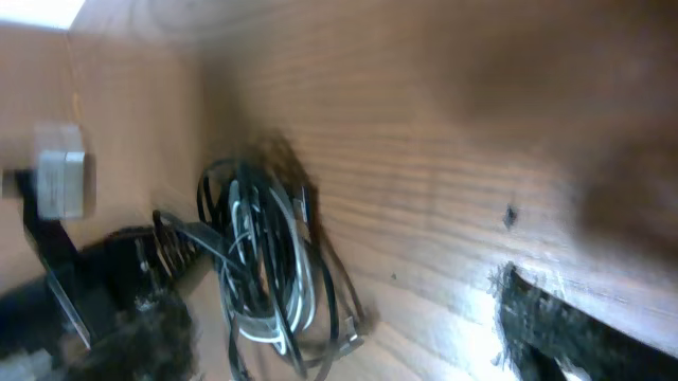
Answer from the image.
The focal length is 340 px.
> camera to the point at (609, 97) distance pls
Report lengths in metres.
About 0.094 m.
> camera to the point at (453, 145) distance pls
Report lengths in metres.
About 0.129 m.
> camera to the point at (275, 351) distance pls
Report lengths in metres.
About 0.252 m.
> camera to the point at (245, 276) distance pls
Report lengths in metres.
About 0.227 m.
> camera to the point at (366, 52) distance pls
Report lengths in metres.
About 0.154 m.
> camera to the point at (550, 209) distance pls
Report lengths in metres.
About 0.108 m.
